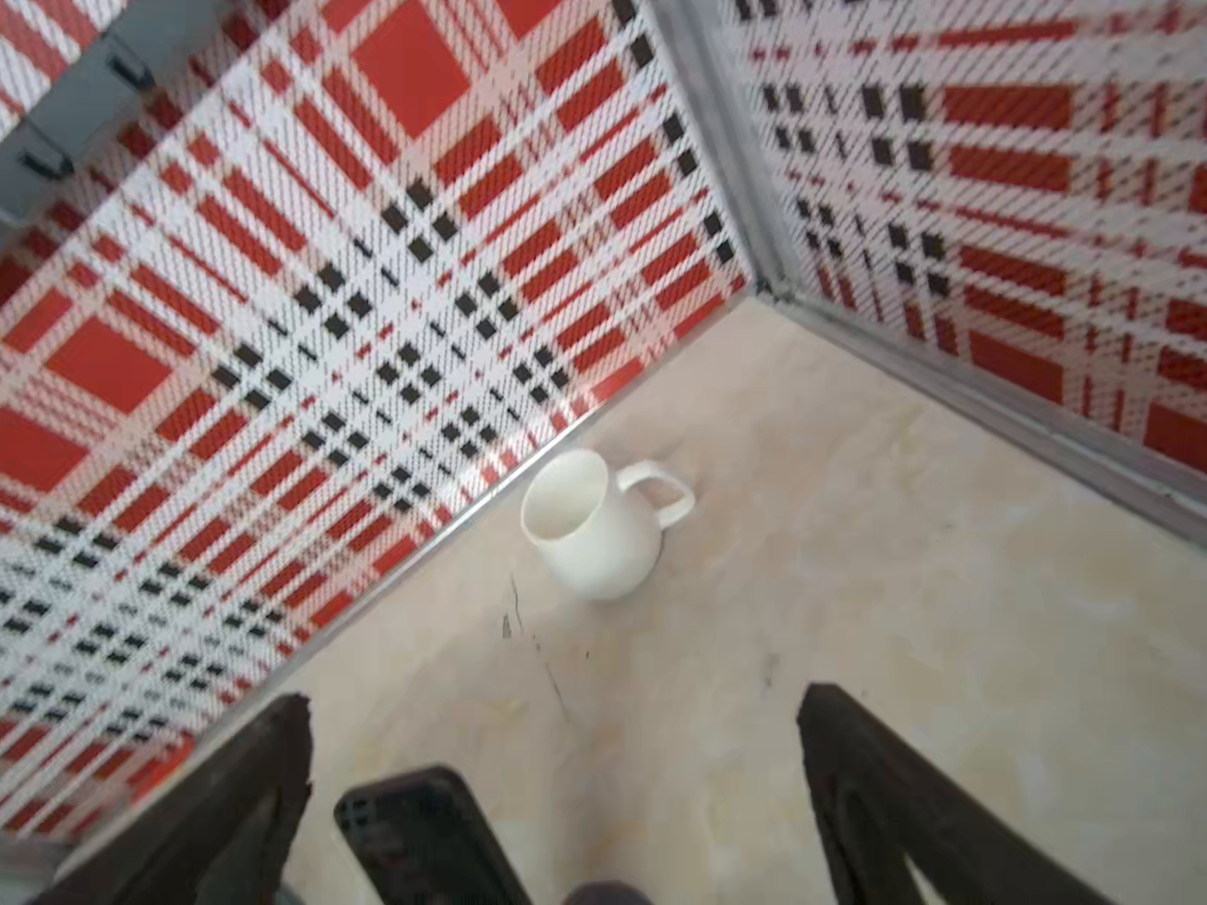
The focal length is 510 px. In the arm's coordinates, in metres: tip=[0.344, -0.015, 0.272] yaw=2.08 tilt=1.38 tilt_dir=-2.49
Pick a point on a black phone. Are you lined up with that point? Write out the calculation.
Black phone: pixel (414, 824)
Where the gripper would land, going straight down: below the image
Error right in the image ≈ -0.138 m
Error up in the image ≈ 0.026 m
Image right, in the arm's axes = (cos(yaw), sin(yaw)) = (cos(2.08), sin(2.08)) = (-0.487, 0.873)
Image up, in the arm's axes = (-sin(yaw), cos(yaw)) = (-0.873, -0.487)
Move = error right × image right + error up × image up = -0.138 × (-0.487, 0.873) + 0.026 × (-0.873, -0.487) = (0.045, -0.133) m
New position = tip + move = (0.344, -0.015) + (0.045, -0.133) = (0.389, -0.148) m
Distance to move = √(0.045² + (-0.133)²) = 0.140 m
Lined up (within 0.02 m)? 0.140 ≥ 0.02, so no
